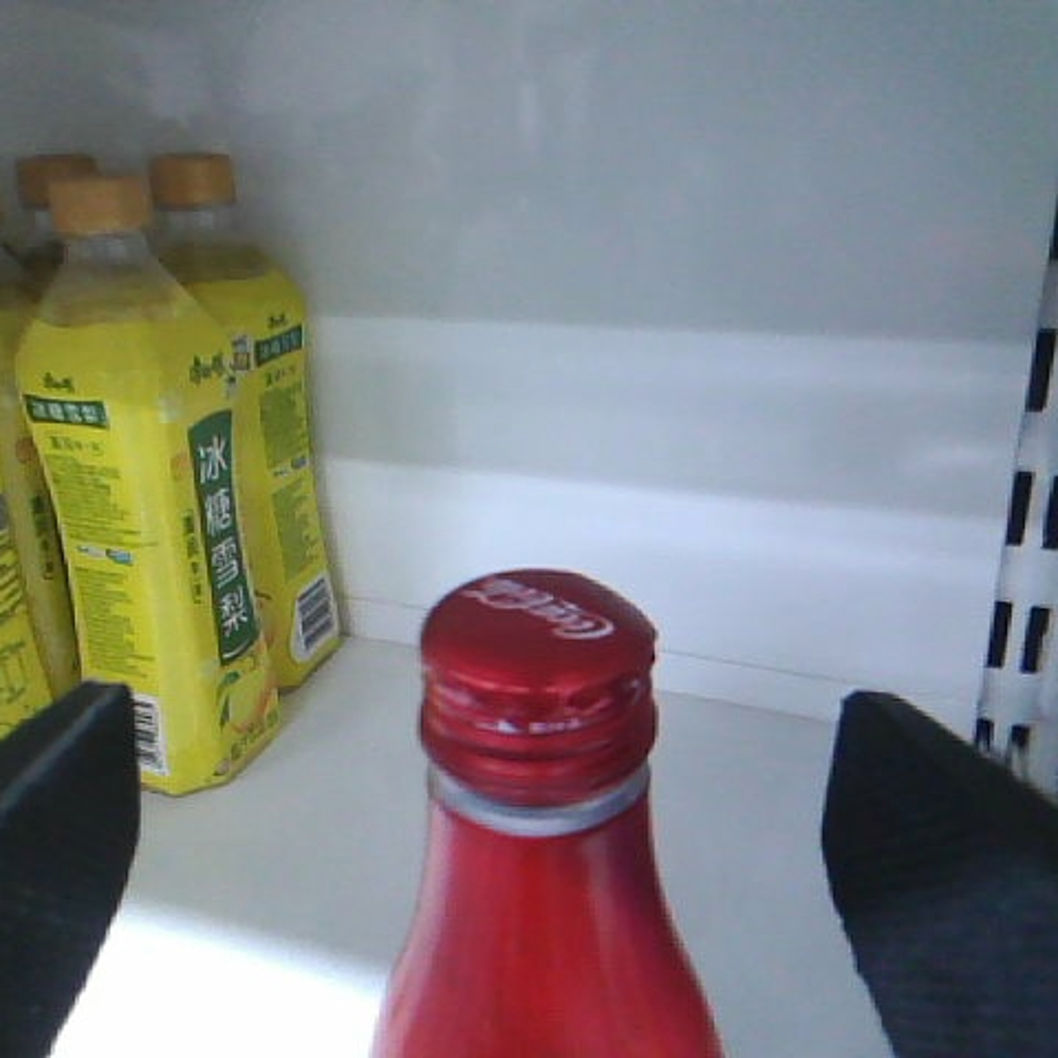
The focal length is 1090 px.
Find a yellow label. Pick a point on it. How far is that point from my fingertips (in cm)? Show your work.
Where the fingertips would meet: pixel (493, 769), depth ≈ 12.0 cm
Yellow label: pixel (128, 402), depth ≈ 33.7 cm
Ahead = object depth − fingertip depth = 33.7 − 12.0 = 21.7 cm
Right of the fingertips ≈ -11.2 cm
Down from the fingertips ≈ -5.9 cm
Total distance = √(ahead² + right² + down²) = √(21.7² + (-11.2)² + (-5.9)²) = 25.1 cm
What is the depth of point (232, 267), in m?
0.399
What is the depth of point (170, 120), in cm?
42.9
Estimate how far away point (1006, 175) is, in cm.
32.6
